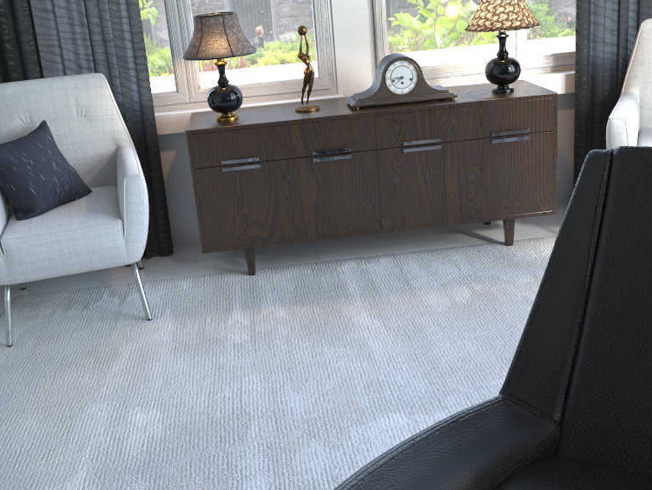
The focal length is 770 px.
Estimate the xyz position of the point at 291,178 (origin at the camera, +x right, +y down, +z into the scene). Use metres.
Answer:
(-0.13, -0.25, 2.89)

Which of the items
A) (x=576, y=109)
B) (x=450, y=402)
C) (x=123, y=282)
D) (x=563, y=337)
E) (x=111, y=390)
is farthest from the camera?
(x=576, y=109)

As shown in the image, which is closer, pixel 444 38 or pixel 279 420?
pixel 279 420

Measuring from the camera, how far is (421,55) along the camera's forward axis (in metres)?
3.29

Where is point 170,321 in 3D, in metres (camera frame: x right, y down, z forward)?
(-0.54, 0.26, 2.70)

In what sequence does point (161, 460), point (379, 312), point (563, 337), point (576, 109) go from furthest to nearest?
point (576, 109) → point (379, 312) → point (161, 460) → point (563, 337)

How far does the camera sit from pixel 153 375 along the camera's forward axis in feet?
7.68

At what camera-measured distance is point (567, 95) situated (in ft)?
11.2

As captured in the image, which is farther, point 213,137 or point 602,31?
point 602,31

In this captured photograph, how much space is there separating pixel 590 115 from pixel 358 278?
4.24 ft

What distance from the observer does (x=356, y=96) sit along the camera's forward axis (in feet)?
9.72

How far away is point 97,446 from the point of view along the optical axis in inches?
79.5

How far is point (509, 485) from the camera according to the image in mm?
1219

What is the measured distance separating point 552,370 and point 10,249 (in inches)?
73.9

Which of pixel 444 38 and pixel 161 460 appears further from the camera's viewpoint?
pixel 444 38

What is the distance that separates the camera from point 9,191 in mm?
2643

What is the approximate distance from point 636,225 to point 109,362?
1.73m

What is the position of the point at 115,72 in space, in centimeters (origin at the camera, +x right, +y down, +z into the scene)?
(-85, -70, 305)

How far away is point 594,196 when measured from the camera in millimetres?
1282

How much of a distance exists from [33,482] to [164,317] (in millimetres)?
908

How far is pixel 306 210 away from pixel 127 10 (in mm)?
1068

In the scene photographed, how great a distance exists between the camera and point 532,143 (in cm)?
294

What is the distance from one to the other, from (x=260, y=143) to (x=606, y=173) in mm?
1720
